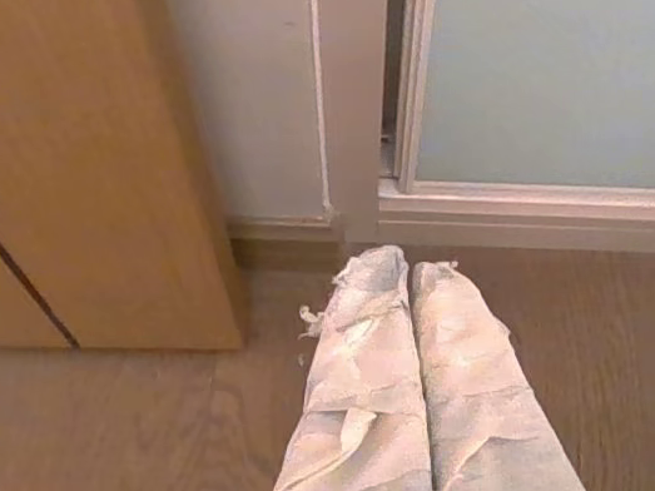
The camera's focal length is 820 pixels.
In camera coordinates, the point at 201,120 has a depth of 63.5 cm.
The segment joining the point at 15,88 and the point at 13,164 has a length of 7.3 cm.
In camera coordinates, the point at 638,396 has a depth of 73.3 cm.
In terms of distance to the camera, between the point at 199,69 and the point at 163,55 the larger belongs to the point at 199,69.
In camera coordinates, the point at 13,164 has a depth of 47.9 cm.
The camera sees the point at 219,127 at a depth of 64.2 cm.
A string stretched from the point at 638,396 to the point at 201,120 would measure 45.8 cm.
The camera is separated from the point at 15,88 by 41.9 cm.
